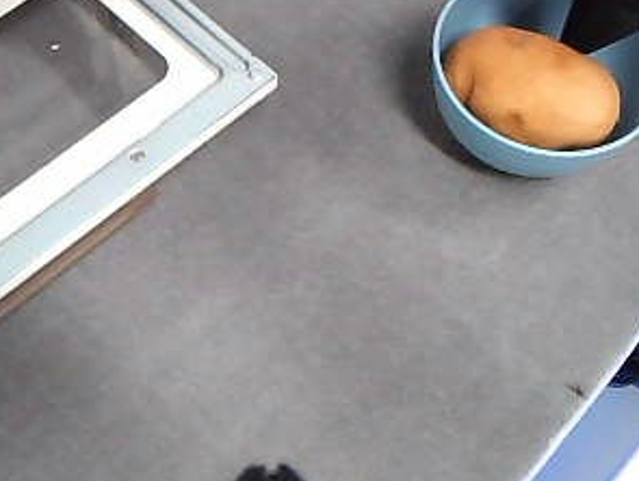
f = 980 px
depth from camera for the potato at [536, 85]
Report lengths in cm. 51.3 centimetres
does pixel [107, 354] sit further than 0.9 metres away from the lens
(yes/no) No
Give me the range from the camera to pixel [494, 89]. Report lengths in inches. 20.3 inches
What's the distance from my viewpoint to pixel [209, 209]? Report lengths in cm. 52.1 centimetres
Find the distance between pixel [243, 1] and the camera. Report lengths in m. 0.586 metres
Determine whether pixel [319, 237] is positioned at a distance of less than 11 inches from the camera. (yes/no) No
